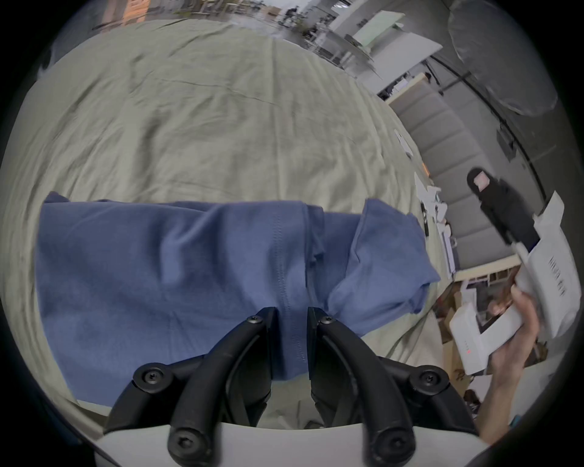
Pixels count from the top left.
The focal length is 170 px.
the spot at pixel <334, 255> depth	16.5cm
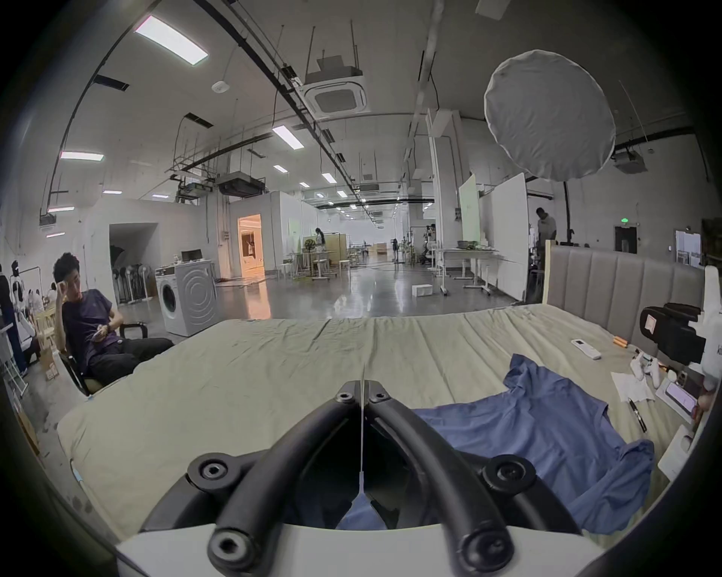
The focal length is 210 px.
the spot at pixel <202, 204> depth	587.0cm
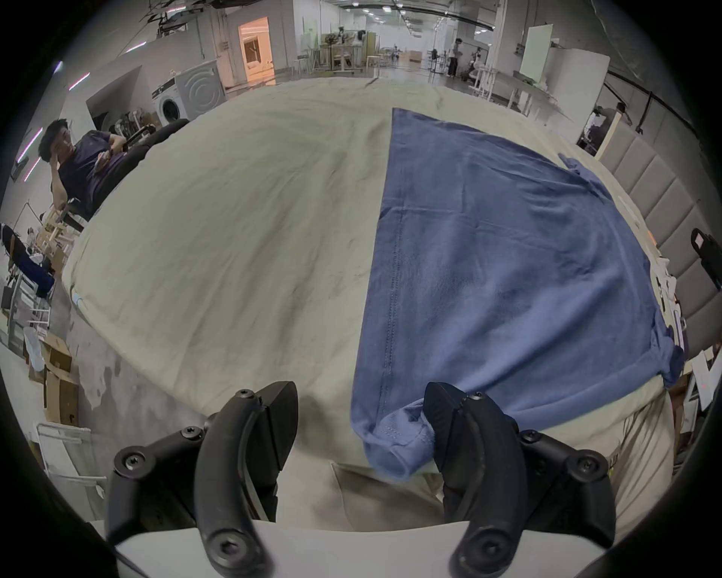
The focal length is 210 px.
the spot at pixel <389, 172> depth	21.0cm
